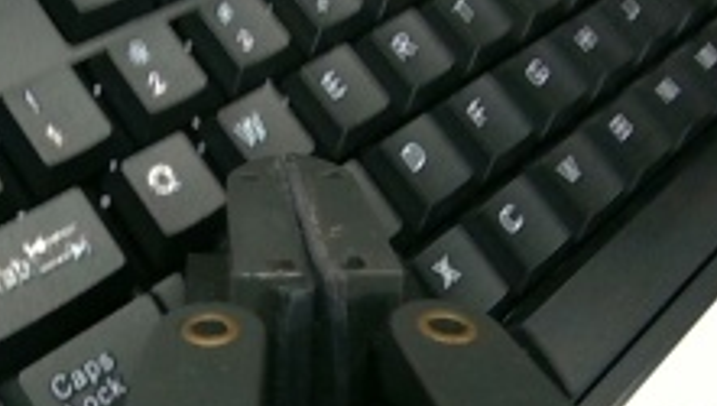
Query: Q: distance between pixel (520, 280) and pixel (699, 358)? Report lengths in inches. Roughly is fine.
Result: Around 2 inches.
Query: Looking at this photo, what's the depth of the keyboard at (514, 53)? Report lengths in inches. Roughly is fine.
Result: The keyboard at (514, 53) sits about 6 inches away.
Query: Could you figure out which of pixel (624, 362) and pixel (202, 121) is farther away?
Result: Pixel (624, 362) is farther.
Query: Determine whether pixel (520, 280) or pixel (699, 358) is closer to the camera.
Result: Pixel (520, 280) is nearer the lens.
